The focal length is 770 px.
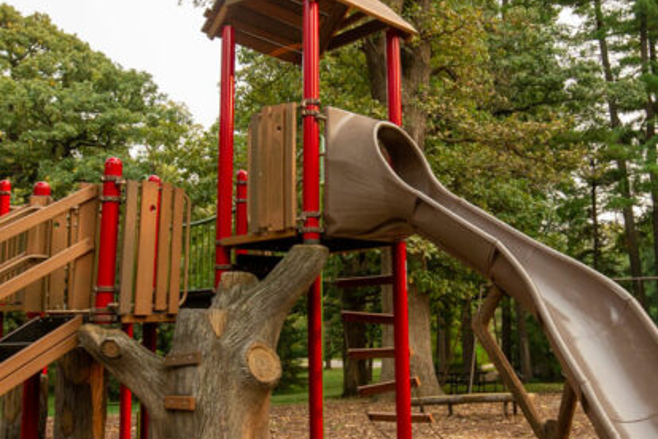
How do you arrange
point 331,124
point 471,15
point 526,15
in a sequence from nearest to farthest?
point 331,124, point 471,15, point 526,15

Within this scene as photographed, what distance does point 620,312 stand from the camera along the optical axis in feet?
16.0

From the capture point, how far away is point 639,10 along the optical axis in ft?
66.2

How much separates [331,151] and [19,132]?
692 inches

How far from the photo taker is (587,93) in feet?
60.0

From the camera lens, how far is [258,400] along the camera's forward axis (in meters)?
5.74

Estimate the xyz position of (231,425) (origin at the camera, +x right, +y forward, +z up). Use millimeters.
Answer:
(-658, 5684, -1441)

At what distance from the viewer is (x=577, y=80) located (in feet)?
61.6

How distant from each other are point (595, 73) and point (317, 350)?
14.7 metres

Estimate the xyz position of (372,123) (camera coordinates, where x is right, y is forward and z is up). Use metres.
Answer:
(0.37, 6.10, 0.78)

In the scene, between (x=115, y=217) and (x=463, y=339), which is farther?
(x=463, y=339)

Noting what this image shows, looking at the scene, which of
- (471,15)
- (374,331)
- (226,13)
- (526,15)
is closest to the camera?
(226,13)

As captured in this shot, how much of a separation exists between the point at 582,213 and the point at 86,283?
18709 mm

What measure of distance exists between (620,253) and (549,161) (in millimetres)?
13068

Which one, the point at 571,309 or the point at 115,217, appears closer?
the point at 571,309

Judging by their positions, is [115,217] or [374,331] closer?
[115,217]

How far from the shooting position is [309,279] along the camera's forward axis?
235 inches

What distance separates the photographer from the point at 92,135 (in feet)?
72.1

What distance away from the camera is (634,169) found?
1980 cm

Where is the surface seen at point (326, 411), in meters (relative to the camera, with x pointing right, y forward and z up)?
(0.03, 12.50, -3.00)

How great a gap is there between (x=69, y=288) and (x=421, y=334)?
7.75m

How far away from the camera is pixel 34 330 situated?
6.47m

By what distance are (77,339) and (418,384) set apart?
6462mm
